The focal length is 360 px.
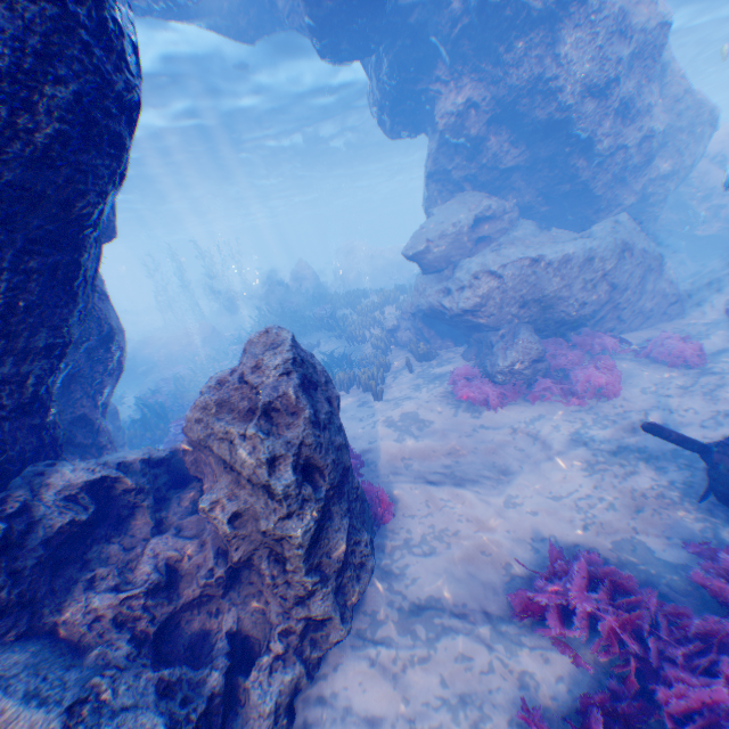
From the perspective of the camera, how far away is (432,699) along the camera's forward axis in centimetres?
423

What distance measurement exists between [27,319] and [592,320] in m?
13.0

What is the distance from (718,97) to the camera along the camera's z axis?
40.9m

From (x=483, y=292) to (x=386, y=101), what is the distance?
7.60 metres

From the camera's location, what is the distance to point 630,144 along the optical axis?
1072 centimetres

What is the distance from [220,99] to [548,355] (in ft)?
63.3

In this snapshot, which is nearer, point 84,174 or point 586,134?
point 84,174

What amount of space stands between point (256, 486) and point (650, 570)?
5692 millimetres

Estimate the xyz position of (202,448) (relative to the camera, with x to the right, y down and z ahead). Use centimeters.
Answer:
(-211, 109, 475)

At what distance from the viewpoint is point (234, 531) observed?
426 cm

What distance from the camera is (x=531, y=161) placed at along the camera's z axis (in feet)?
38.3

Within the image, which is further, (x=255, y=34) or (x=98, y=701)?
(x=255, y=34)

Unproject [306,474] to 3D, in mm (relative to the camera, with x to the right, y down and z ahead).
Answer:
(-726, 1386, 4598)

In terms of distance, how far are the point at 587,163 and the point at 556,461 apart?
30.0 feet

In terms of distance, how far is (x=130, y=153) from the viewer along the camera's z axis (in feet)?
12.9

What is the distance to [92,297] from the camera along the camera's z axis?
477cm

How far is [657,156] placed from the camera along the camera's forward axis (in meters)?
12.7

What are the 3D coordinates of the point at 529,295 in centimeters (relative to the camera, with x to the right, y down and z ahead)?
(491, -206, 1088)

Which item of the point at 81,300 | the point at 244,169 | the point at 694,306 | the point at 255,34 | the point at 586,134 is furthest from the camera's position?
the point at 244,169

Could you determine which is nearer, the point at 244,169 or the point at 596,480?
the point at 596,480

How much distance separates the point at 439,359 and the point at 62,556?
442 inches

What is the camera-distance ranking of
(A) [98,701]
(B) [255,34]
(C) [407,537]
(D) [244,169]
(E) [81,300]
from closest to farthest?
(A) [98,701], (E) [81,300], (C) [407,537], (B) [255,34], (D) [244,169]

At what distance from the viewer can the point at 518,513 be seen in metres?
6.67
